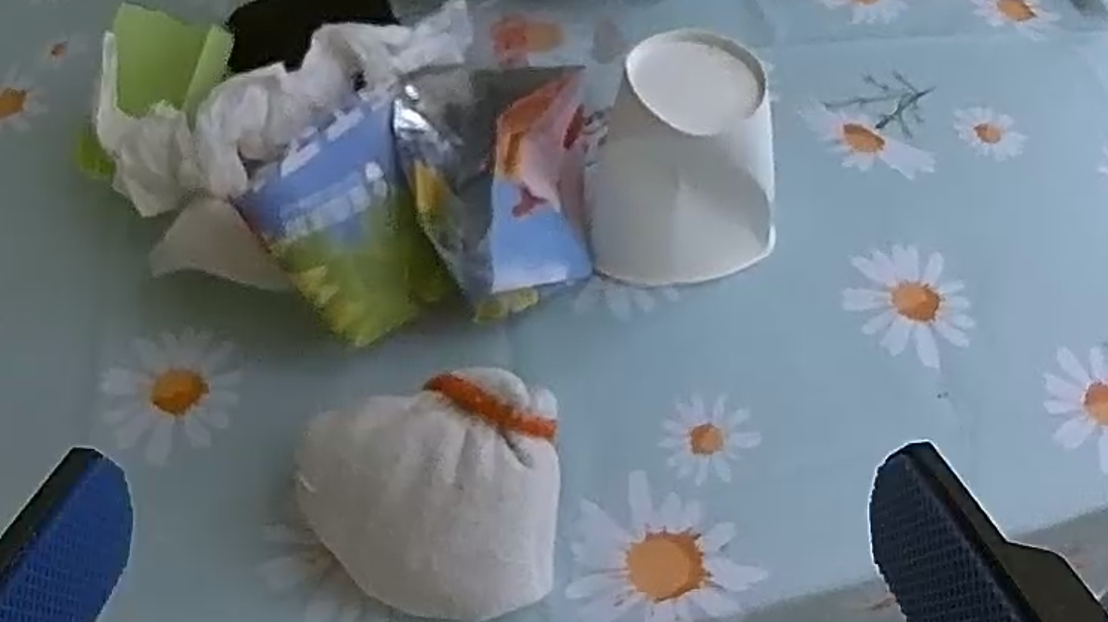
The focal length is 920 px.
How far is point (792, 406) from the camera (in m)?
0.330
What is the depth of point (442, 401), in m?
0.294
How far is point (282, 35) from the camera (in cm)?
42.0
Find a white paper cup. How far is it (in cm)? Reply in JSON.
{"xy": [686, 160], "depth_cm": 32.3}
